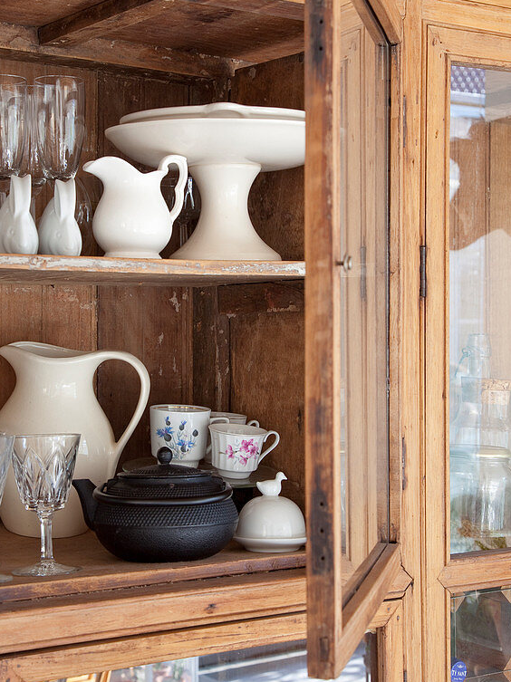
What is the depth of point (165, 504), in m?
1.236
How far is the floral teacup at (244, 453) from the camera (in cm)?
144.5
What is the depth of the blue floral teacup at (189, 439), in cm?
150.0
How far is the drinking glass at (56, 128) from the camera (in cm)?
131.6
